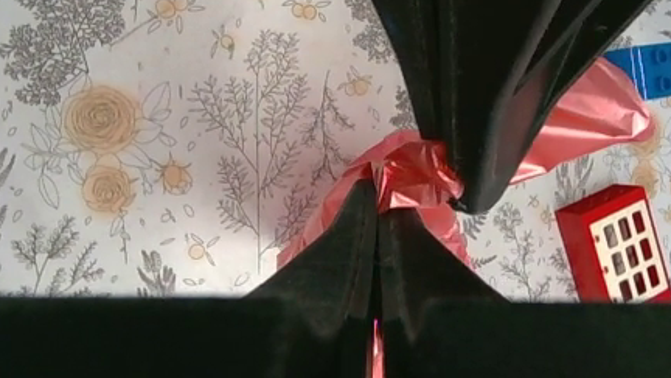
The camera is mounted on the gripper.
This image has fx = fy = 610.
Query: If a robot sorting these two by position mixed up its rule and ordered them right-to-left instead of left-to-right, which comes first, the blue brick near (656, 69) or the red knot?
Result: The blue brick
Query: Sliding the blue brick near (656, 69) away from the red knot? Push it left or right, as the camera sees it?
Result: Right
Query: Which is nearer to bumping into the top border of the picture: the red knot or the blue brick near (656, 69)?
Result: The blue brick
